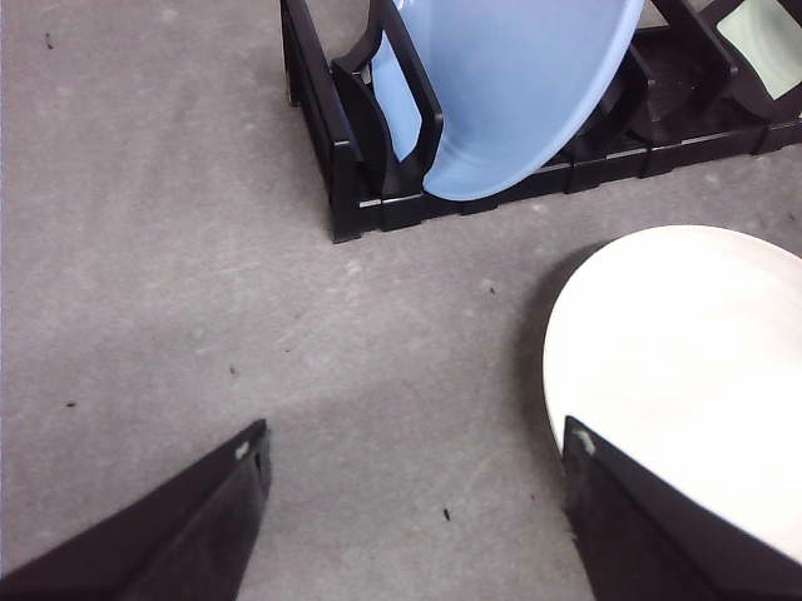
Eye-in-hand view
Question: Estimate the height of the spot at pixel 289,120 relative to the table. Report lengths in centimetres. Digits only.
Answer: 0.0

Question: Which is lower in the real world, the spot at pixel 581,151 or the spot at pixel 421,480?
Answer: spot at pixel 421,480

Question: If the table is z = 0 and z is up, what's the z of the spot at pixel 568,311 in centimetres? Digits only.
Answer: 2.0

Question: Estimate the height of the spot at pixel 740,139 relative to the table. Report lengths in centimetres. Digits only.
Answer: 1.8

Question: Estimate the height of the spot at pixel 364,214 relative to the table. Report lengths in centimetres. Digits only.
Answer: 1.6

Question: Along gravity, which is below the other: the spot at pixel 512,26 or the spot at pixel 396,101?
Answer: spot at pixel 396,101

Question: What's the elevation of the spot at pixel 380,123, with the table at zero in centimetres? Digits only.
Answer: 2.7

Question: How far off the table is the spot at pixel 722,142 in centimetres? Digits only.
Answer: 1.8

